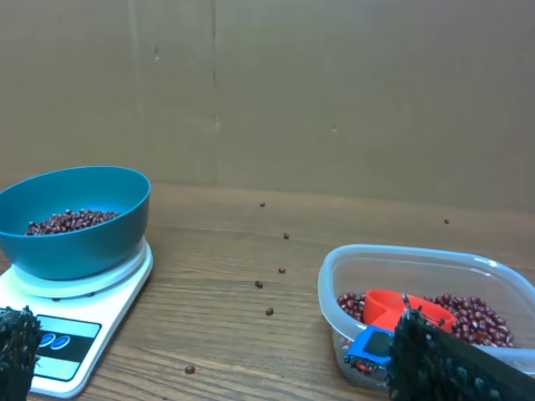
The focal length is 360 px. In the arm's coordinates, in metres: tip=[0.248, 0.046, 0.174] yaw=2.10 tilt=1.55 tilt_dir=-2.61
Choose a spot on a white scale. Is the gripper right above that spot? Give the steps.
White scale: pixel (79, 307)
Where the gripper would land: below the image
Error right in the image ≈ -0.135 m
Error up in the image ≈ 0.189 m
Image right, in the arm's axes = (cos(yaw), sin(yaw)) = (cos(2.10), sin(2.10)) = (-0.505, 0.863)
Image up, in the arm's axes = (-sin(yaw), cos(yaw)) = (-0.863, -0.505)
Move = error right × image right + error up × image up = -0.135 × (-0.505, 0.863) + 0.189 × (-0.863, -0.505) = (-0.095, -0.212) m
Target = tip + move = (0.248, 0.046) + (-0.095, -0.212) = (0.153, -0.166) m
Length of the move = √((-0.095)² + (-0.212)²) = 0.232 m
Lined up (within 0.02 m)? 0.232 ≥ 0.02, so no
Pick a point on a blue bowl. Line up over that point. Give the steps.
Blue bowl: pixel (69, 255)
Where the gripper would land: below the image
Error right in the image ≈ -0.137 m
Error up in the image ≈ 0.196 m
Image right, in the arm's axes = (cos(yaw), sin(yaw)) = (cos(2.10), sin(2.10)) = (-0.505, 0.863)
Image up, in the arm's axes = (-sin(yaw), cos(yaw)) = (-0.863, -0.505)
Move = error right × image right + error up × image up = -0.137 × (-0.505, 0.863) + 0.196 × (-0.863, -0.505) = (-0.100, -0.217) m
Target = tip + move = (0.248, 0.046) + (-0.100, -0.217) = (0.148, -0.171) m
Length of the move = √((-0.100)² + (-0.217)²) = 0.239 m
Already lined up (within 0.02 m)? 0.239 ≥ 0.02, so no
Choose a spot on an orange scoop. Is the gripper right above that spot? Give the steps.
Orange scoop: pixel (383, 310)
Where the gripper would land: below the image
Error right in the image ≈ 0.120 m
Error up in the image ≈ 0.136 m
Image right, in the arm's axes = (cos(yaw), sin(yaw)) = (cos(2.10), sin(2.10)) = (-0.505, 0.863)
Image up, in the arm's axes = (-sin(yaw), cos(yaw)) = (-0.863, -0.505)
Move = error right × image right + error up × image up = 0.120 × (-0.505, 0.863) + 0.136 × (-0.863, -0.505) = (-0.178, 0.035) m
Target = tip + move = (0.248, 0.046) + (-0.178, 0.035) = (0.070, 0.081) m
Length of the move = √((-0.178)² + 0.035²) = 0.181 m
Lined up (within 0.02 m)? 0.181 ≥ 0.02, so no
